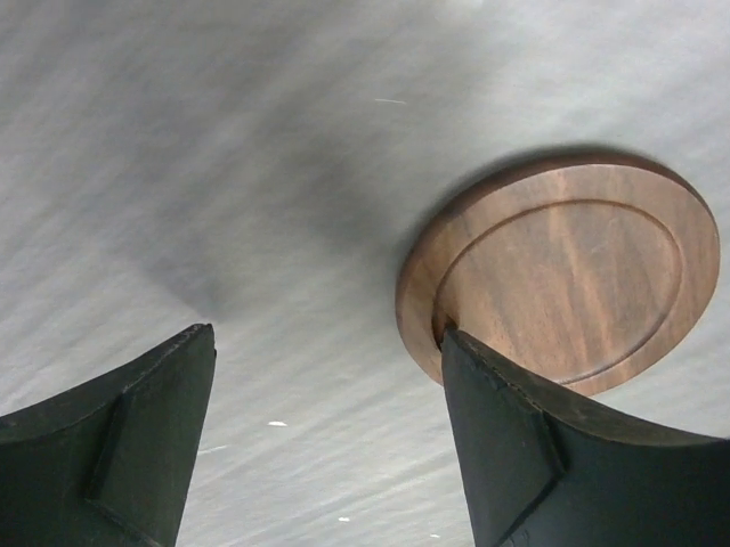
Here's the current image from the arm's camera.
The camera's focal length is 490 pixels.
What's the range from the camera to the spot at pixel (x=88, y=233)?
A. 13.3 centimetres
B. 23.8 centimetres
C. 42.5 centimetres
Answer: A
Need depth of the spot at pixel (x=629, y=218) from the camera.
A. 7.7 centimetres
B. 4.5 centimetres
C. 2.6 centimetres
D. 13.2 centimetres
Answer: D
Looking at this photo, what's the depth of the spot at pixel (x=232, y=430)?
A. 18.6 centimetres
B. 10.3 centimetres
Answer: A
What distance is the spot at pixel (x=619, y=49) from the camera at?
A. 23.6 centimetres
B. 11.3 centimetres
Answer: B
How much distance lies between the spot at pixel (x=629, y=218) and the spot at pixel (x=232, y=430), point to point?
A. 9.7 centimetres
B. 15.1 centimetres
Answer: B
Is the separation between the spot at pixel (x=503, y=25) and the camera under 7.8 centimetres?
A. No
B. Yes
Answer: A
